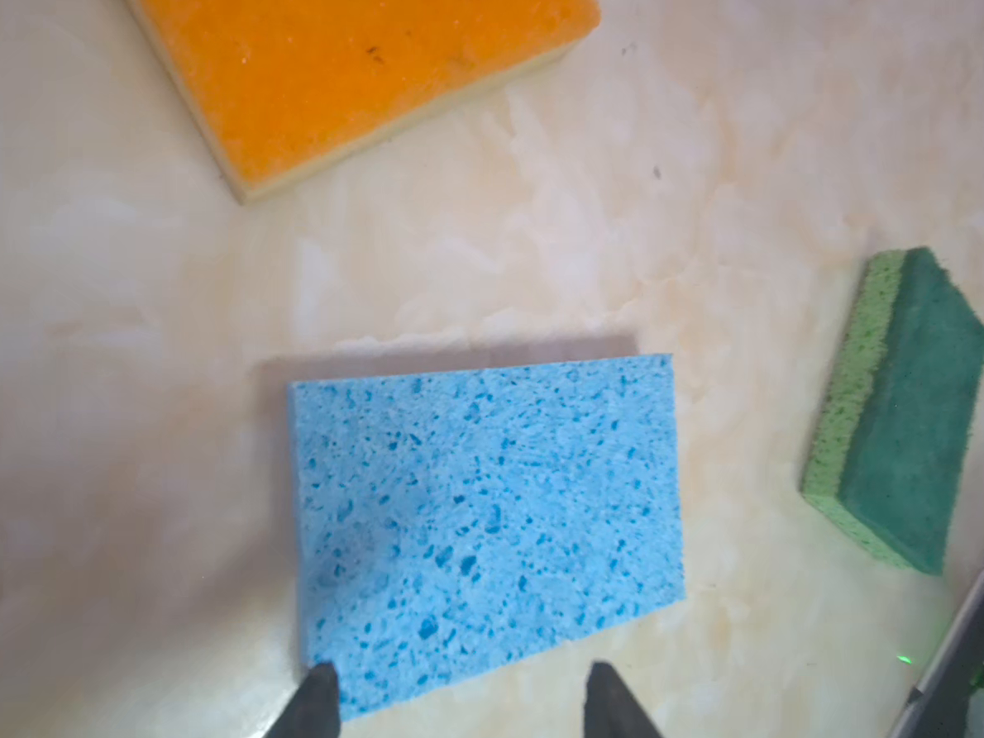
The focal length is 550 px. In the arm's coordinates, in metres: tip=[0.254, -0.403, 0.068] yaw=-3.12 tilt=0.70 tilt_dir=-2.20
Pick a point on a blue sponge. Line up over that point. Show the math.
Blue sponge: pixel (488, 497)
Spot straight below the gripper: (370, 618)
Error right in the picture: about 0.032 m
Error up in the picture: about 0.025 m
Picture right, in the arm's axes = (cos(yaw), sin(yaw)) = (cos(-3.12), sin(-3.12)) = (-1.000, -0.022)
Picture up, in the arm's axes = (-sin(yaw), cos(yaw)) = (0.022, -1.000)
Move = error right * picture right + error up * picture up = 0.032 * (-1.000, -0.022) + 0.025 * (0.022, -1.000) = (-0.031, -0.026) m
Goal = tip + move = (0.254, -0.403) + (-0.031, -0.026) = (0.223, -0.429) m
Distance to move = sqrt((-0.031)^2 + (-0.026)^2) = 0.040 m
Lined up before moving (within 0.02 m)? 0.040 >= 0.02, so no
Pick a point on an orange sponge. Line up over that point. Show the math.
Orange sponge: pixel (327, 4)
Spot straight below the gripper: (370, 618)
Error right in the picture: about -0.014 m
Error up in the picture: about 0.133 m
Picture right, in the arm's axes = (cos(yaw), sin(yaw)) = (cos(-3.12), sin(-3.12)) = (-1.000, -0.022)
Picture up, in the arm's axes = (-sin(yaw), cos(yaw)) = (0.022, -1.000)
Move = error right * picture right + error up * picture up = -0.014 * (-1.000, -0.022) + 0.133 * (0.022, -1.000) = (0.017, -0.133) m
Goal = tip + move = (0.254, -0.403) + (0.017, -0.133) = (0.271, -0.536) m
Distance to move = sqrt(0.017^2 + (-0.133)^2) = 0.134 m
Lined up before moving (within 0.02 m)? 0.134 >= 0.02, so no
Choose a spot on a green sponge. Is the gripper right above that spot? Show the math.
Green sponge: pixel (885, 463)
Spot straight below the gripper: (370, 618)
Error right in the picture: about 0.211 m
Error up in the picture: about 0.027 m
Picture right, in the arm's axes = (cos(yaw), sin(yaw)) = (cos(-3.12), sin(-3.12)) = (-1.000, -0.022)
Picture up, in the arm's axes = (-sin(yaw), cos(yaw)) = (0.022, -1.000)
Move = error right * picture right + error up * picture up = 0.211 * (-1.000, -0.022) + 0.027 * (0.022, -1.000) = (-0.210, -0.032) m
Goal = tip + move = (0.254, -0.403) + (-0.210, -0.032) = (0.044, -0.435) m
Distance to move = sqrt((-0.210)^2 + (-0.032)^2) = 0.212 m
Lined up (within 0.02 m)? 0.212 >= 0.02, so no
